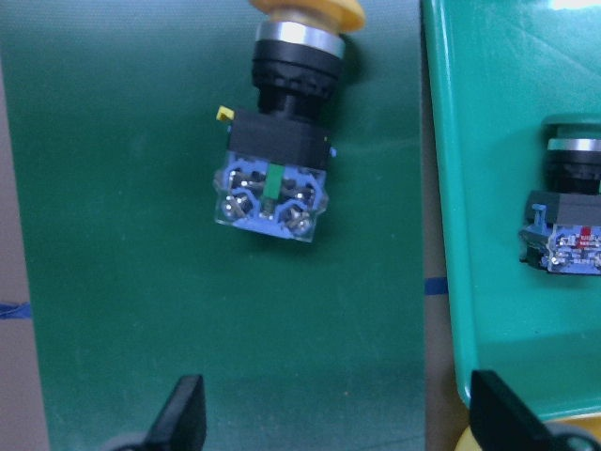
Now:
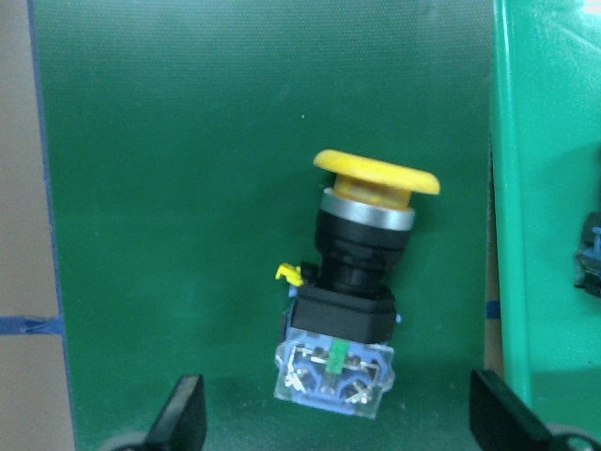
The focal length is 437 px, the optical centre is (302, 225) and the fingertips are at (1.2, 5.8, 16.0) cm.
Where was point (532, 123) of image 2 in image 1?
[475, 108]
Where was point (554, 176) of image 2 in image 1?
[496, 158]
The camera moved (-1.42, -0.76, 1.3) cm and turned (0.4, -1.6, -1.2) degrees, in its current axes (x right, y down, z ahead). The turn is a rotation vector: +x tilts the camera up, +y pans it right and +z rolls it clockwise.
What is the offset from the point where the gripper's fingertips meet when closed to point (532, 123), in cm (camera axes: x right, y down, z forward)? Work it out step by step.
Match in image 1: (475, 108)
Lens distortion: small
Without the rotation = (475, 108) rotated by (-0.4, 1.6, 1.2) degrees = (491, 114)
Shift in x = 491 - 532 = -41 px
Pixels from centre = 491 - 302 = 189 px
Depth = (focal length * move right - pixels from centre * move ahead) / shift = (437 * (-1.42) - 189 * 1.3) / (-41) = (-620.54 - 245.7) / (-41) = -866.24 / (-41) = 21.1 cm
Right of the camera = (x - centre x) * depth / focal length = (532 - 302) * 21.1 / 437 = 11.1 cm
Down from the camera = (y - centre y) * depth / focal length = (123 - 225) * 21.1 / 437 = -4.9 cm
Offset = (right, down, depth) - fingertips = (11.1, -4.9, 21.1) - (1.2, 5.8, 16.0) = (9.9, -10.7, 5.1) cm
Would the fingertips close on that exact spot? no
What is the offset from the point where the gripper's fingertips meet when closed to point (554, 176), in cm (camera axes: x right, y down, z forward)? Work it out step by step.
Match in image 1: (496, 158)
Lens distortion: small
Without the rotation = (496, 158) rotated by (-0.4, 1.6, 1.2) degrees = (512, 165)
Shift in x = 512 - 554 = -42 px
Pixels from centre = 512 - 302 = 210 px
Depth = (focal length * move right - pixels from centre * move ahead) / shift = (437 * (-1.42) - 210 * 1.3) / (-42) = (-620.54 - 273) / (-42) = -893.54 / (-42) = 21.3 cm
Right of the camera = (x - centre x) * depth / focal length = (554 - 302) * 21.3 / 437 = 12.3 cm
Down from the camera = (y - centre y) * depth / focal length = (176 - 225) * 21.3 / 437 = -2.4 cm
Offset = (right, down, depth) - fingertips = (12.3, -2.4, 21.3) - (1.2, 5.8, 16.0) = (11.1, -8.2, 5.3) cm
Would the fingertips close on that exact spot? no
